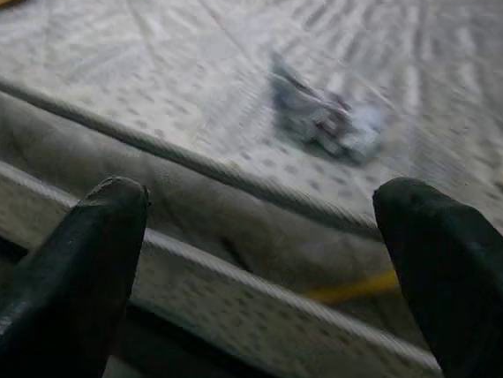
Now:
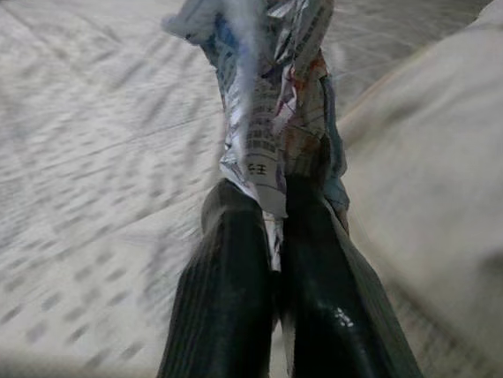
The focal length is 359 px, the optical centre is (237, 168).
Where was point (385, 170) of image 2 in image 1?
out of view
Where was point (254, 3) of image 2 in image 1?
out of view
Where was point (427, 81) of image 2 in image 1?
out of view
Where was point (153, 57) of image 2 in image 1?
[332, 7]
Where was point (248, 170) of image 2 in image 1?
moved
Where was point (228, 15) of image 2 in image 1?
out of view
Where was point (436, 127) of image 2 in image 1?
out of view
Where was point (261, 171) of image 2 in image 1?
moved
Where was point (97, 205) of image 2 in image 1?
hidden
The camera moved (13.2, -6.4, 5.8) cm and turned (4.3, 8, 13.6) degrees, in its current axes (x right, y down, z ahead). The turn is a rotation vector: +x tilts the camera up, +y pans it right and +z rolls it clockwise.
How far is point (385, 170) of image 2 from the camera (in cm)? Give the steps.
In image 1: out of view, so can't triangulate
Depth by eye ≈ 21.0 cm
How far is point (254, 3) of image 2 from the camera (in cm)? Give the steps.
In image 1: out of view, so can't triangulate
Depth by eye ≈ 8.1 cm
